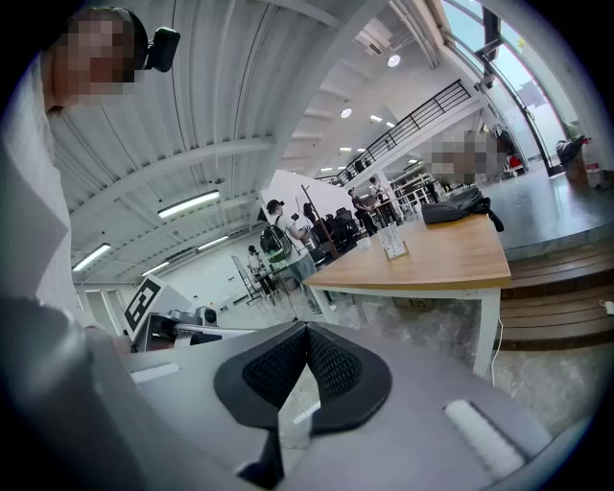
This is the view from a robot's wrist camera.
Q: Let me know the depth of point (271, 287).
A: 426 cm
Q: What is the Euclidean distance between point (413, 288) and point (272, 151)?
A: 277 cm
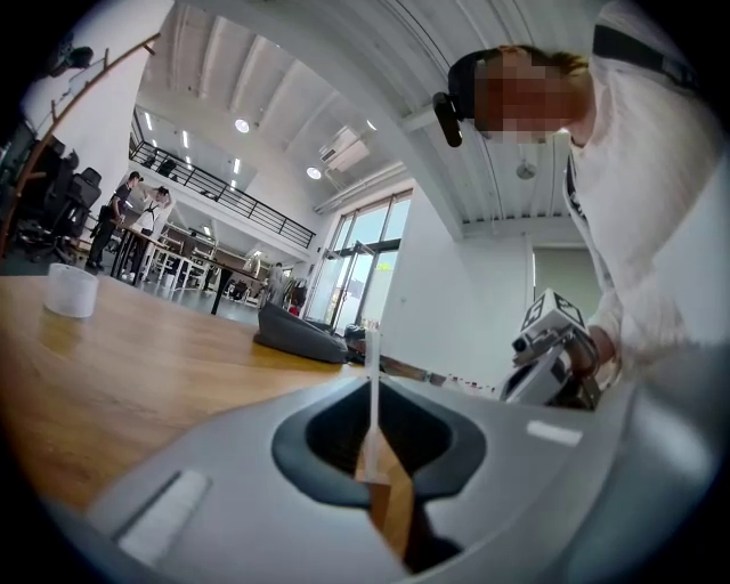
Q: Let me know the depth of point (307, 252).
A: 604 cm
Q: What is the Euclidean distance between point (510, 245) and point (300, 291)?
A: 536 cm
